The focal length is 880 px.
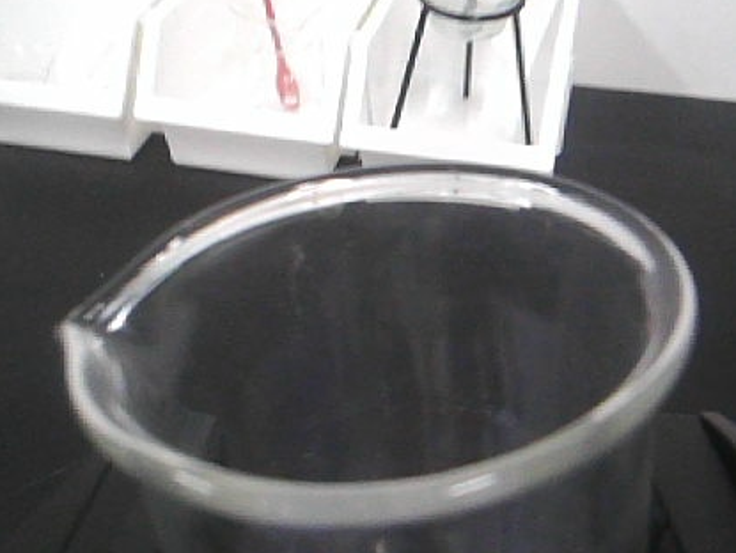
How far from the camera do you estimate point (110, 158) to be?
71.1 centimetres

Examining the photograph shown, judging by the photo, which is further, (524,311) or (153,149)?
(153,149)

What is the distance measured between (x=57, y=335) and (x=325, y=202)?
47.9cm

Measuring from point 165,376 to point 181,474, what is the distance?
0.03 metres

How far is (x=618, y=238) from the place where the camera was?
0.361 feet

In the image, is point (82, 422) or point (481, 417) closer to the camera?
point (481, 417)

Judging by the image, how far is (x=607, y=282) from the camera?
4.35 inches

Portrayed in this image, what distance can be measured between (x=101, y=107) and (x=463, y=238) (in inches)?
23.01

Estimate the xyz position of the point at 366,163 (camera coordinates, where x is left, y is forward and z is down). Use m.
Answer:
(0.001, 0.632, -0.082)

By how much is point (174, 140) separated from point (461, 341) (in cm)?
58.9

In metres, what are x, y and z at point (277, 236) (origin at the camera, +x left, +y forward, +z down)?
(0.012, 0.121, -0.006)

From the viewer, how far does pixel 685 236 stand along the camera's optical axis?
622 millimetres

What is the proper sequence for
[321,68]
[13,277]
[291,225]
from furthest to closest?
1. [321,68]
2. [13,277]
3. [291,225]

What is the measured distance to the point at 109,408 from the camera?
0.10 metres

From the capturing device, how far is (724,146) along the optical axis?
0.71 metres

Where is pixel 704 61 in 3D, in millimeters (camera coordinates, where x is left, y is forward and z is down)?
(-298, 756, -191)

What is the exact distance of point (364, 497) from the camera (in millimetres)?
76

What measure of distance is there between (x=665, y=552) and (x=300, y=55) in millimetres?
718

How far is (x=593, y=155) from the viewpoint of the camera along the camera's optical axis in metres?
0.71

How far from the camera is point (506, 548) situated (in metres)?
0.08

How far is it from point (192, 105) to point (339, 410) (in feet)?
1.80

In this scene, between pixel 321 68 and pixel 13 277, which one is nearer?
pixel 13 277

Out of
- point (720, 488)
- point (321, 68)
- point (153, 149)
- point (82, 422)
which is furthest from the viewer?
point (321, 68)
